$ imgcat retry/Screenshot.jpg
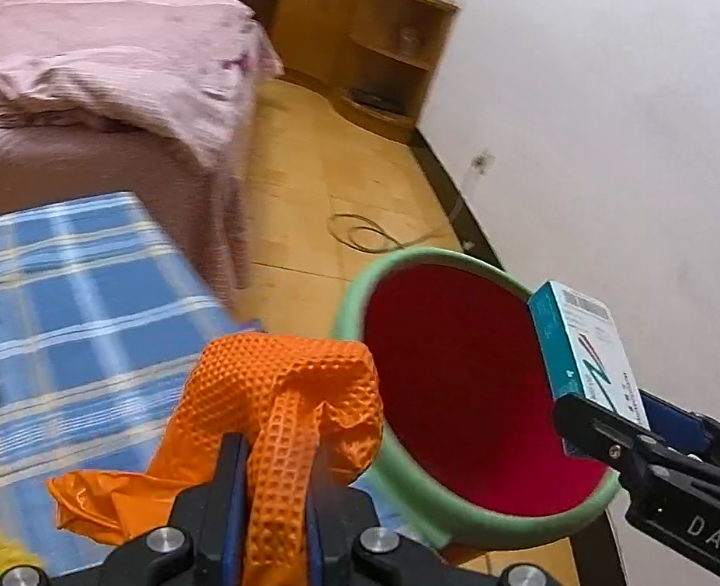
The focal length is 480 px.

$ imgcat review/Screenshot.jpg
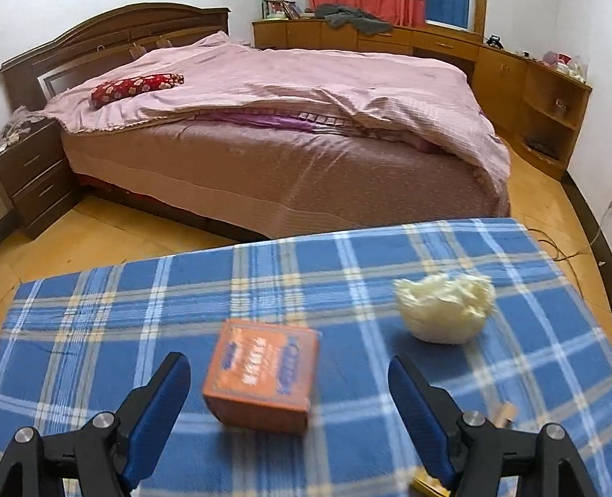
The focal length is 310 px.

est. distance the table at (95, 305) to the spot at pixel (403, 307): 9.2 inches
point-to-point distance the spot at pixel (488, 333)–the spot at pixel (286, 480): 6.5 inches
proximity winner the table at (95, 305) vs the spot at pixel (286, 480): the spot at pixel (286, 480)
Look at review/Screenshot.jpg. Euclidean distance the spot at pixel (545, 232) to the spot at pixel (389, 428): 63.1 inches
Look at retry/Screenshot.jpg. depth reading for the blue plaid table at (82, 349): 9.8 inches
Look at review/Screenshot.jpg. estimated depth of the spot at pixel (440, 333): 6.8 inches
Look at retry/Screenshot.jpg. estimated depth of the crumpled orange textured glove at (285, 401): 4.4 inches
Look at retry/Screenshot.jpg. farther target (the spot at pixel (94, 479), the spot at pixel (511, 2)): the spot at pixel (511, 2)
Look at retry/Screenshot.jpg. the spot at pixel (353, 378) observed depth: 4.9 inches
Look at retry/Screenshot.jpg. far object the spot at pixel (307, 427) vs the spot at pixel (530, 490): the spot at pixel (530, 490)
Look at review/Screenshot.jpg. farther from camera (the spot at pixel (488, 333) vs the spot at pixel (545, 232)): the spot at pixel (545, 232)
